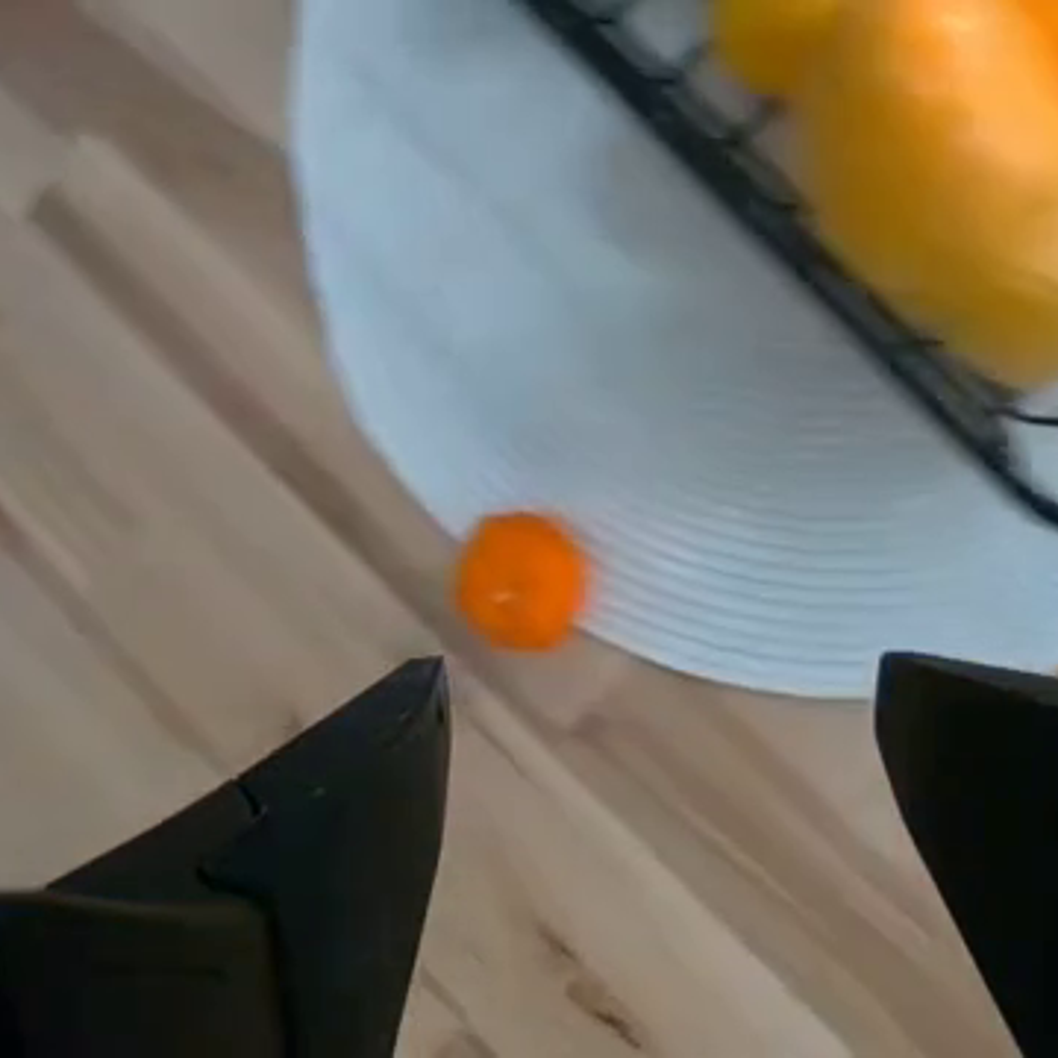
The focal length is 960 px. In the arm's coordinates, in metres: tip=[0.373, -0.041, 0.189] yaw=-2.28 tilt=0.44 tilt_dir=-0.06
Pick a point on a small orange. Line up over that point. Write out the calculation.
Small orange: pixel (524, 559)
Spot straight below the gripper: (789, 585)
Error right in the picture ≈ -0.075 m
Error up in the picture ≈ 0.008 m
Picture right, in the arm's axes = (cos(yaw), sin(yaw)) = (cos(-2.28), sin(-2.28)) = (-0.651, -0.759)
Picture up, in the arm's axes = (-sin(yaw), cos(yaw)) = (0.759, -0.651)
Move = error right × picture right + error up × picture up = -0.075 × (-0.651, -0.759) + 0.008 × (0.759, -0.651) = (0.055, 0.052) m
New position = tip + move = (0.373, -0.041) + (0.055, 0.052) = (0.428, 0.011) m
Distance to move = √(0.055² + 0.052²) = 0.076 m
Lined up already (within 0.02 m)? 0.076 ≥ 0.02, so no
